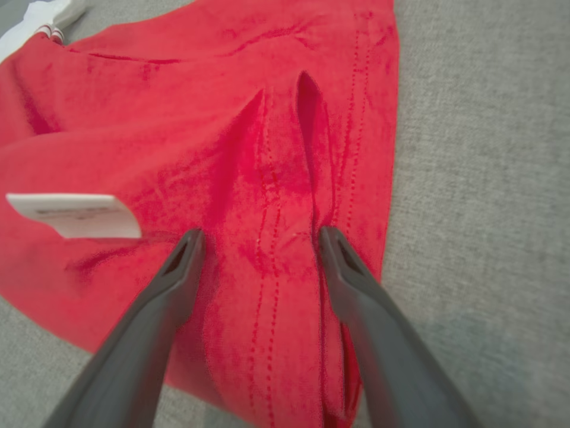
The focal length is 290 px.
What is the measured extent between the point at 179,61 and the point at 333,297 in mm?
143

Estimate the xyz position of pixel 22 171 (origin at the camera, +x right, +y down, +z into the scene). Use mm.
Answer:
(-120, -20, 119)

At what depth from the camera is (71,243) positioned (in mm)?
110

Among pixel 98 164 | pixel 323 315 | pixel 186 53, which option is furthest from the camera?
pixel 186 53

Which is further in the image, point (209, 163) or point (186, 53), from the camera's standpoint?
point (186, 53)

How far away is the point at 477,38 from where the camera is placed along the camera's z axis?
11.9 centimetres

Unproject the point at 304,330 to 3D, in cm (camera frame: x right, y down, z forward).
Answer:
(0.6, 3.6, 9.1)

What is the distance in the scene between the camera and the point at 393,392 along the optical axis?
0.059 m

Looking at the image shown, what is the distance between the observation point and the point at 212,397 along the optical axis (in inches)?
3.68

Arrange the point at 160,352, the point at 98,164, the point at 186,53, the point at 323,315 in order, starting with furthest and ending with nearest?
the point at 186,53 > the point at 98,164 > the point at 323,315 > the point at 160,352

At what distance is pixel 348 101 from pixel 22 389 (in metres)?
0.188

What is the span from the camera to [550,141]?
98mm

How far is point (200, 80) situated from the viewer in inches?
5.61

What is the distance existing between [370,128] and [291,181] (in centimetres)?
3.5

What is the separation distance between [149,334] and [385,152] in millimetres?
93

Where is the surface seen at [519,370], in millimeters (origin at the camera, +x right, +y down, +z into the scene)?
(61, 41, 80)

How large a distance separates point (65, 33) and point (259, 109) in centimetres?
22.8

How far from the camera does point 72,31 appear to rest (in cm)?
21.3

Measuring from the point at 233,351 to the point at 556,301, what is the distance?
9.3cm

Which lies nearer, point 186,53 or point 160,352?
point 160,352

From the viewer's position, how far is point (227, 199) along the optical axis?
0.112 meters

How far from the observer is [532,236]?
9.0cm
